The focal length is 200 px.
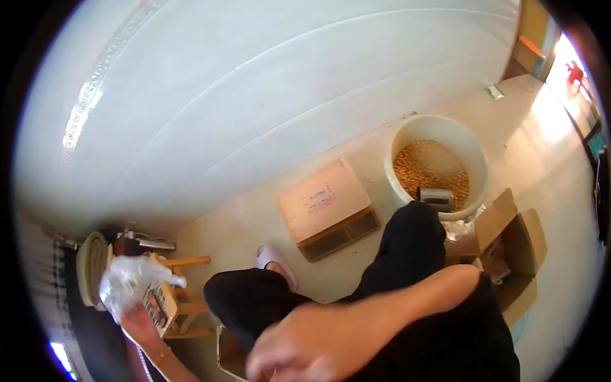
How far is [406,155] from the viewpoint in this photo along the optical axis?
637 mm

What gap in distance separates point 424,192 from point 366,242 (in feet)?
1.063

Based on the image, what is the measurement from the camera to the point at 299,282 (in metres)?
0.799

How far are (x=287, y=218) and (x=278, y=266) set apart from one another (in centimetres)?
20.9

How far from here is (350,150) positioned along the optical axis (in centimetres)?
94.7

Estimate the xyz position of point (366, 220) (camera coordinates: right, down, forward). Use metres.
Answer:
(0.206, 0.092, 0.724)

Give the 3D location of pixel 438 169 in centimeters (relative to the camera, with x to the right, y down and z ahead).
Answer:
(44.7, -9.4, 58.9)

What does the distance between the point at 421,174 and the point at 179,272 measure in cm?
113.3

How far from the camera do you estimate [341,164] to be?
75.7 cm

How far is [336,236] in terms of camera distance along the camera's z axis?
742 mm

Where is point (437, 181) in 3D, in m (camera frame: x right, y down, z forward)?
(0.443, -0.051, 0.591)

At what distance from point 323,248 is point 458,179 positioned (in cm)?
57.3

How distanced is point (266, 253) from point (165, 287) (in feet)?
1.531

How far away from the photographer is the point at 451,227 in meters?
0.638

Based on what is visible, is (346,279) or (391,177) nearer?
(391,177)

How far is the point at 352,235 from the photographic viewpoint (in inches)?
29.17

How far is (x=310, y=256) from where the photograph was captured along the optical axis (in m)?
0.771

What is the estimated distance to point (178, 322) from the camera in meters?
0.618

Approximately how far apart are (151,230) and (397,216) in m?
1.431
